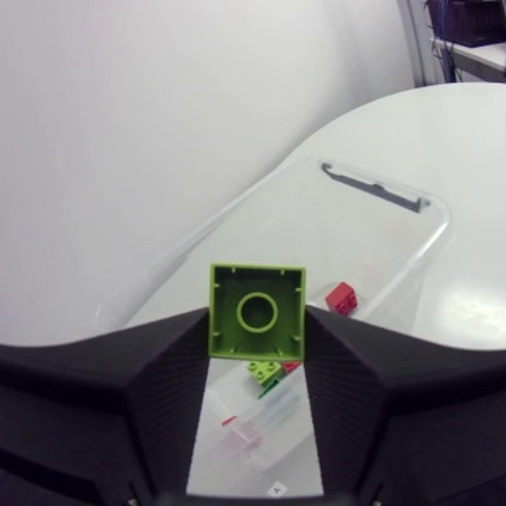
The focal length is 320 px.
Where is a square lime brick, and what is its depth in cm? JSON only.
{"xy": [257, 309], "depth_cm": 10.4}
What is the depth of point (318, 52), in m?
0.73
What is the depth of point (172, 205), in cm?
54.5
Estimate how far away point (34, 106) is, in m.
0.33
